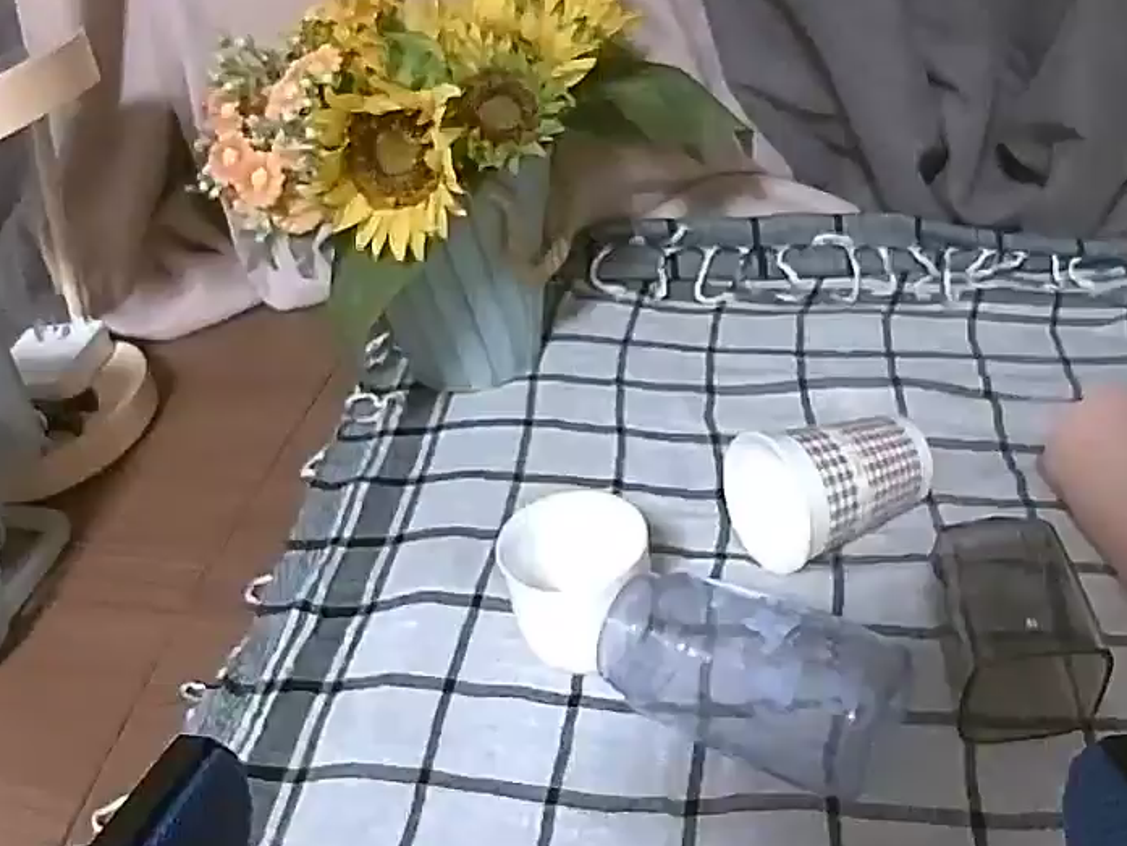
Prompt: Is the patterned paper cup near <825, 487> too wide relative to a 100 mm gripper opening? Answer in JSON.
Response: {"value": false}

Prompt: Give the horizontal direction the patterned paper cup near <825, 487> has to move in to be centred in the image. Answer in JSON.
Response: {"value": "left"}

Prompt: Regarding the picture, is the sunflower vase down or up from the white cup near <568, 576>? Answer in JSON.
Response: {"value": "up"}

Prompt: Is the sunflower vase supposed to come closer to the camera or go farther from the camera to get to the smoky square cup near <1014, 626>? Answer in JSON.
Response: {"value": "closer"}

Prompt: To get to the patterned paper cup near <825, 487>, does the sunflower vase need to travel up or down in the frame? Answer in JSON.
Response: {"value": "down"}

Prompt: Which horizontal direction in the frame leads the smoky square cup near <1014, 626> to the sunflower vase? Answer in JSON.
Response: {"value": "left"}

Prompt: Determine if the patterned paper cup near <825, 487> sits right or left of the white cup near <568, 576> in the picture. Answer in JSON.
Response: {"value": "right"}

